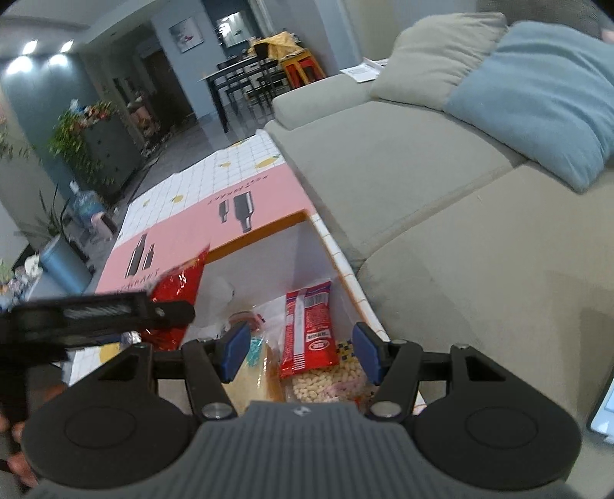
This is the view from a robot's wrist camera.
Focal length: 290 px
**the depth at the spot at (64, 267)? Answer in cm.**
Approx. 136.9cm

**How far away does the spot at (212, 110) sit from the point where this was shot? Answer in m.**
Approx. 4.111m

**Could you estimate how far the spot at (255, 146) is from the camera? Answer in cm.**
Approx. 90.2cm

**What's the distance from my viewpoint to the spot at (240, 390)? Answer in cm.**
Approx. 26.6cm

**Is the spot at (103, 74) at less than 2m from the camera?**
Nope

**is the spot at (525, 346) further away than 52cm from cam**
Nope

